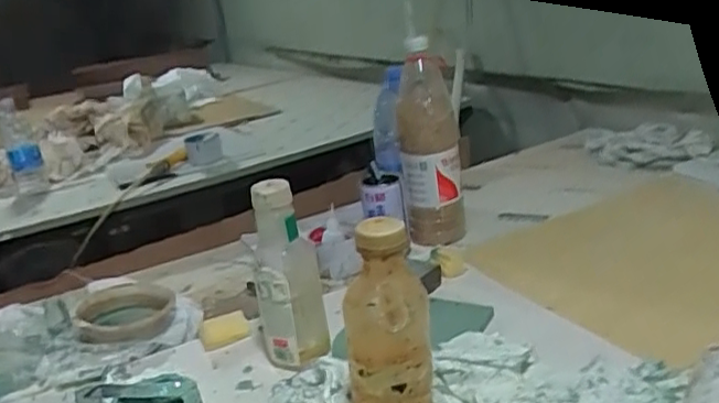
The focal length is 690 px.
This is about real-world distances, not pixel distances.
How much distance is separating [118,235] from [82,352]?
2.537 feet

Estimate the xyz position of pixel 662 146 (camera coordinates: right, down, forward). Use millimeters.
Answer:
(577, -104, 1312)

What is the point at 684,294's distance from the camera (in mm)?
812

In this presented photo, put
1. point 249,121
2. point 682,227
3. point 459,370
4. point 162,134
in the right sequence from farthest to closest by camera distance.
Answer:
point 249,121
point 162,134
point 682,227
point 459,370

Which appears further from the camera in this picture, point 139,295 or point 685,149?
point 685,149

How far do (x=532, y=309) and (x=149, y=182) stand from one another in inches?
40.73

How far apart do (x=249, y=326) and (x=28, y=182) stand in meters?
1.096

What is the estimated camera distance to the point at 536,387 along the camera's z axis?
61.3 centimetres

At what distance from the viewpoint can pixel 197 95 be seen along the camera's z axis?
2245 millimetres

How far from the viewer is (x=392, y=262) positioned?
1.789 feet

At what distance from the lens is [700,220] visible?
916 millimetres

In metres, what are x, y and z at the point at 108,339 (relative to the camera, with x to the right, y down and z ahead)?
(-0.308, 0.170, 0.845)

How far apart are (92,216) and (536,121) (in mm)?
1052

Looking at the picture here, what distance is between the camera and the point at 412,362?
22.14 inches

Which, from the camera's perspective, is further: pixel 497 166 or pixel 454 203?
pixel 497 166

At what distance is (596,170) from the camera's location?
1356mm

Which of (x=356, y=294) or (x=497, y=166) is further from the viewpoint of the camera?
(x=497, y=166)

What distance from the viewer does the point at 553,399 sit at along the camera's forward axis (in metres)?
0.589

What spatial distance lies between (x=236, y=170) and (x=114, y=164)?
0.337 meters

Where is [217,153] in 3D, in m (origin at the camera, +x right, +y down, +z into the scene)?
(-0.340, -0.115, 1.651)

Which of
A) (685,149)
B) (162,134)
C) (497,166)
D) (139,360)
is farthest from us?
(162,134)

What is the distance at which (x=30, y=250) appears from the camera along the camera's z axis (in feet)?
4.667

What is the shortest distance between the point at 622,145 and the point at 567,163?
124 millimetres
